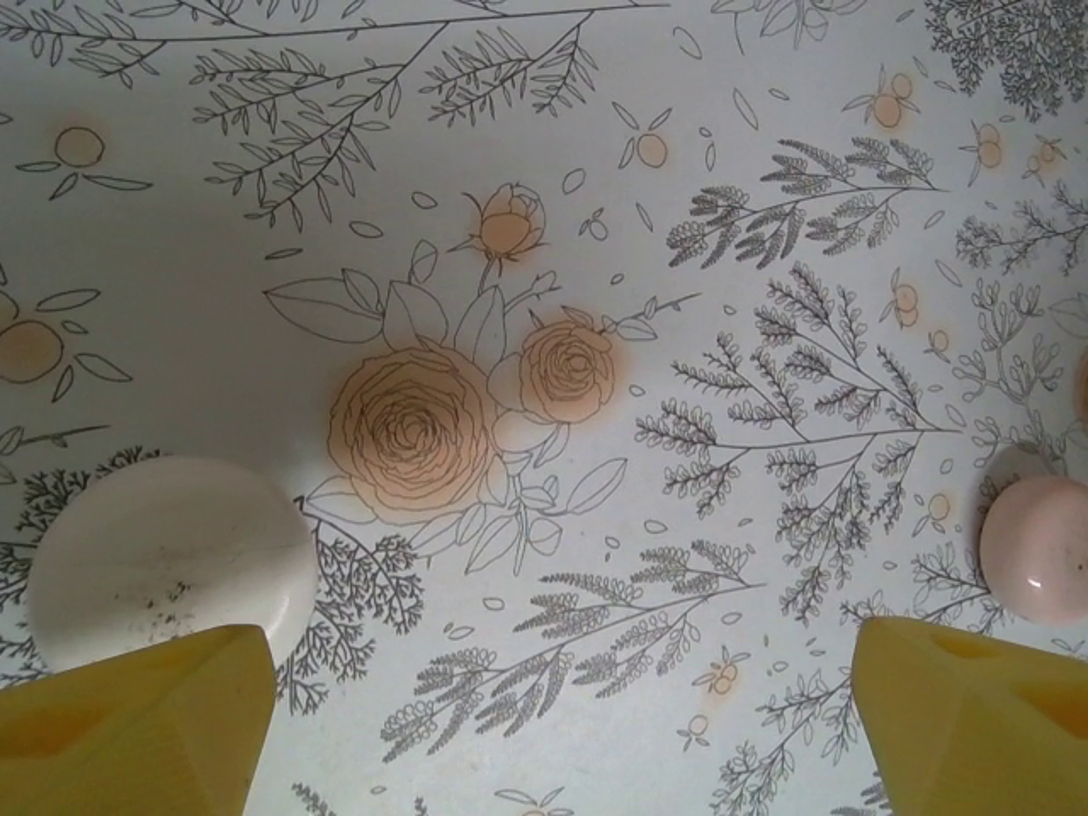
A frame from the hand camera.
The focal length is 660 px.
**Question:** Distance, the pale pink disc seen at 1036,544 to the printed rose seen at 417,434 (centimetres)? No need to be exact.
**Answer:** 19 centimetres

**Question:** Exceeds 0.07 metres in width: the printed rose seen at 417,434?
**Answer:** no

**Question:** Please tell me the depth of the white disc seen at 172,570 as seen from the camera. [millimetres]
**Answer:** 119 millimetres

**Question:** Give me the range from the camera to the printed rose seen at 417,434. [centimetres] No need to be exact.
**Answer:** 16 centimetres

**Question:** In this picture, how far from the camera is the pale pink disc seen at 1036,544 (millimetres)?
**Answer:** 206 millimetres

